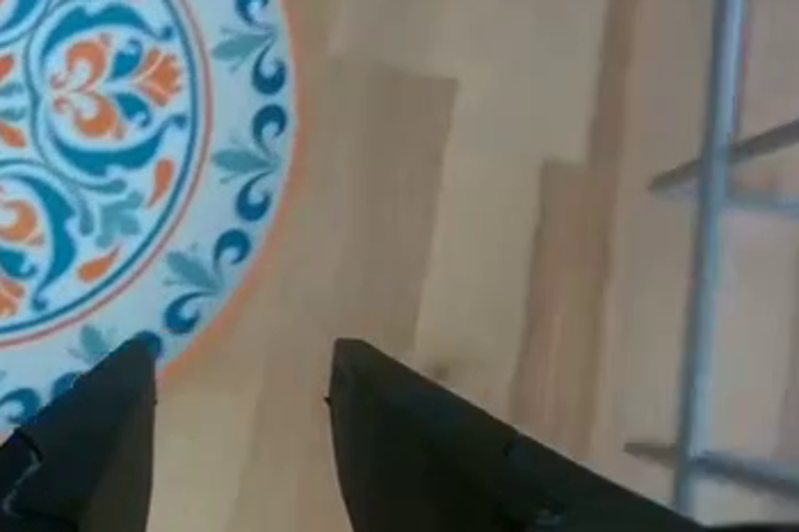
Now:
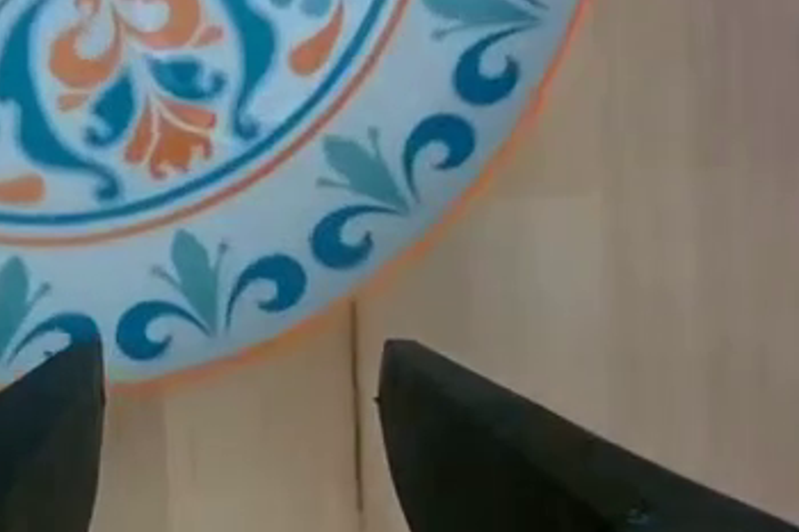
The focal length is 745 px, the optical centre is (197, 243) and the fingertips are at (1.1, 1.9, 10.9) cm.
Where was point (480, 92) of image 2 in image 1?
[176, 325]
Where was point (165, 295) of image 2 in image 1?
out of view
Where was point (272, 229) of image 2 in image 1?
[34, 372]
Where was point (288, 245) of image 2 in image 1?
[39, 385]
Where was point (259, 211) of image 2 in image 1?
[30, 358]
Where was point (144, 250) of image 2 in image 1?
out of view
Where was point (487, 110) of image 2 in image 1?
[175, 338]
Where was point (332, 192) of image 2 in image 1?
[74, 360]
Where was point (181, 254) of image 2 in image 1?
out of view
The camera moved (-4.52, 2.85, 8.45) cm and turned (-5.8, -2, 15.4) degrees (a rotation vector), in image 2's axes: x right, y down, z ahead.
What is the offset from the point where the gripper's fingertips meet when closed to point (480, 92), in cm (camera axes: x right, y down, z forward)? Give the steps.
Match in image 1: (176, 325)
Lens distortion: small
With the camera's turn undone = (176, 325) rotated by (5.8, 2, -15.4) degrees = (214, 249)
Parallax in x = 214 - 480 = -266 px
Pixels from centre = 214 - 197 = 17 px
Depth = (focal length * move right - pixels from centre * move ahead) / parallax = (745 * (-4.52) - 17 * 8.45) / (-266) = (-3367.4 - 143.65) / (-266) = -3511.05 / (-266) = 13.2 cm
Right of the camera = (x - centre x) * depth / focal length = (480 - 197) * 13.2 / 745 = 5.0 cm
Down from the camera = (y - centre y) * depth / focal length = (92 - 243) * 13.2 / 745 = -2.7 cm
Offset = (right, down, depth) - fingertips = (5.0, -2.7, 13.2) - (1.1, 1.9, 10.9) = (3.9, -4.6, 2.3) cm
Is that point where the fingertips would close? no
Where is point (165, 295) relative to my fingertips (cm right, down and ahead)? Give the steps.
Match in image 1: out of view, so can't triangulate
Depth: about 13.7 cm
Right of the camera = (x - centre x) * depth / focal length = (165 - 197) * 13.7 / 745 = -0.6 cm
Down from the camera = (y - centre y) * depth / focal length = (295 - 243) * 13.7 / 745 = 1.0 cm
Offset = (right, down, depth) - fingertips = (-0.6, 1.0, 13.7) - (1.1, 1.9, 10.9) = (-1.7, -0.9, 2.8) cm
Is that point where the fingertips would close? no
